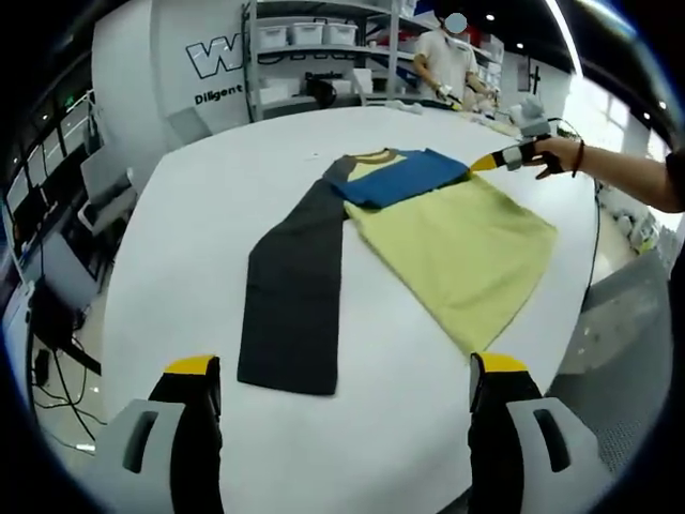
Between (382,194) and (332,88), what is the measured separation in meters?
2.109

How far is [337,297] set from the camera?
9.12 inches

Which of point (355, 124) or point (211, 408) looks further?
point (355, 124)

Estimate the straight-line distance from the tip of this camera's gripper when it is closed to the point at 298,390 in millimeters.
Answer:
83

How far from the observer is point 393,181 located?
15.34 inches

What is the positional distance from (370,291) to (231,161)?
1.680 ft

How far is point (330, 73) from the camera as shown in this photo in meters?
2.172

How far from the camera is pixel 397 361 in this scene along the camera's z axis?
0.602 feet

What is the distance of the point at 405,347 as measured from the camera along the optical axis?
193 millimetres

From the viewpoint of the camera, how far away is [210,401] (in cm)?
6.8

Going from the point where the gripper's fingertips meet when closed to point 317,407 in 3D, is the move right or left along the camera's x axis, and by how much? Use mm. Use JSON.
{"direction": "left", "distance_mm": 22}

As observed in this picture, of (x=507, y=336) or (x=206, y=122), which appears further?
(x=206, y=122)

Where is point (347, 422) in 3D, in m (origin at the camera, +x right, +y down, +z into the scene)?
(0.000, 0.132, 0.146)

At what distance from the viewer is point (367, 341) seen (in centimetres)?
19.9

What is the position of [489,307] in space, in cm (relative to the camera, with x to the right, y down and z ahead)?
(16.0, 5.8, 21.5)

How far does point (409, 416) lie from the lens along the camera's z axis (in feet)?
0.486

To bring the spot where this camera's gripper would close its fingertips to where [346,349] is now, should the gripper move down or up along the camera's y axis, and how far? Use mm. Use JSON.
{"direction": "down", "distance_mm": 33}

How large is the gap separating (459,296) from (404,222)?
13.4cm

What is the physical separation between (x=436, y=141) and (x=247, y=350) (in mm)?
730

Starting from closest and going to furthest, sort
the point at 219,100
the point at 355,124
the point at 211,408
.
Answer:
1. the point at 211,408
2. the point at 355,124
3. the point at 219,100

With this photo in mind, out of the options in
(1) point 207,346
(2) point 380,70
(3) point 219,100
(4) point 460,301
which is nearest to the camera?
(1) point 207,346

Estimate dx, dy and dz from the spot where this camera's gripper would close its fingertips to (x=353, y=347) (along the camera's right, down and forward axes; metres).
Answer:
(0.009, 0.032, 0.070)

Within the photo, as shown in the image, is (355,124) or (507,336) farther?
(355,124)

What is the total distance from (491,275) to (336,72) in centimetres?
309.1

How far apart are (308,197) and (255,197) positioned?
4.18 inches

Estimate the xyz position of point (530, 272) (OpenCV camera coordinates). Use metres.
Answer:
(0.265, 0.023, 0.249)

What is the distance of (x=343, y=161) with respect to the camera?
45.5 centimetres
